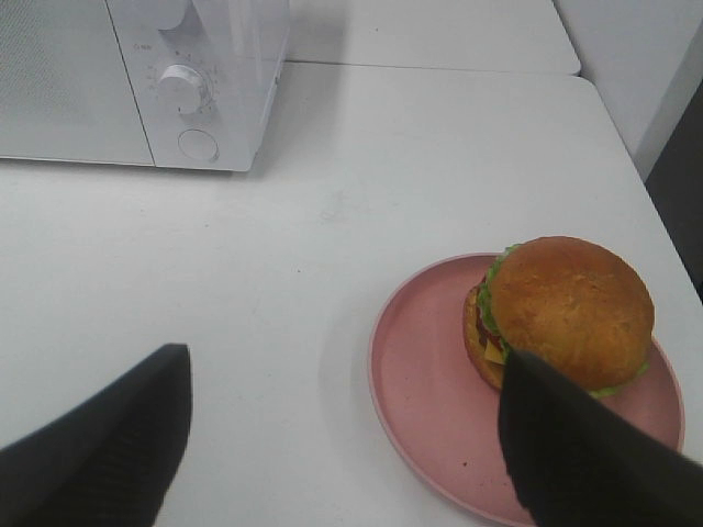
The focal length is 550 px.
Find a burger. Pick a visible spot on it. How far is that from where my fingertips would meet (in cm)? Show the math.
Where the fingertips would meet: at (352, 386), depth ≈ 12.0 cm
Burger: at (566, 312), depth ≈ 32.1 cm
Forward = object depth - fingertip depth = 32.1 - 12.0 = 20.1 cm
Right of the fingertips ≈ 12.5 cm
Down from the fingertips ≈ 0.9 cm
Total distance = sqrt(forward^2 + right^2 + down^2) = sqrt(20.1^2 + 12.5^2 + 0.9^2) = 23.7 cm
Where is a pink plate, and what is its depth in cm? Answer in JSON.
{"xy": [430, 384], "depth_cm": 38.7}
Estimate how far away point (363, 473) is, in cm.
35.1
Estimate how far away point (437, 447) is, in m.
0.36
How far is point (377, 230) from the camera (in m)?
0.50
